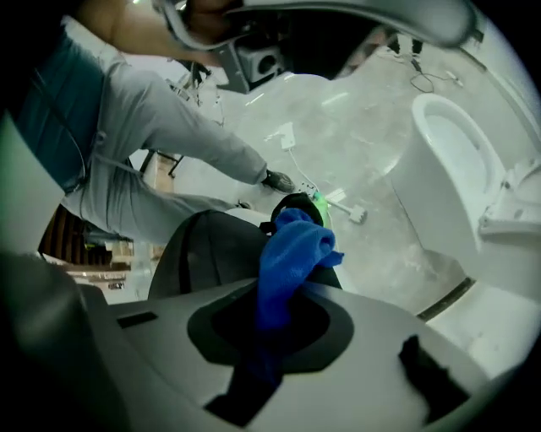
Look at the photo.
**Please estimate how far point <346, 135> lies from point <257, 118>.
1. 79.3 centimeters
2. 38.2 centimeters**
1

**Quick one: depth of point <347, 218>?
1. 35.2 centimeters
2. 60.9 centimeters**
2

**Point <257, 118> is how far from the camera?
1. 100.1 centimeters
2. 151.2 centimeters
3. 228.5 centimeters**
1

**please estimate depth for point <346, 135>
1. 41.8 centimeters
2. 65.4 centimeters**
2

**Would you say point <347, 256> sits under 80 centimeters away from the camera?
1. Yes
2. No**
1

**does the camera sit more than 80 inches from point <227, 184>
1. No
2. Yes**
1

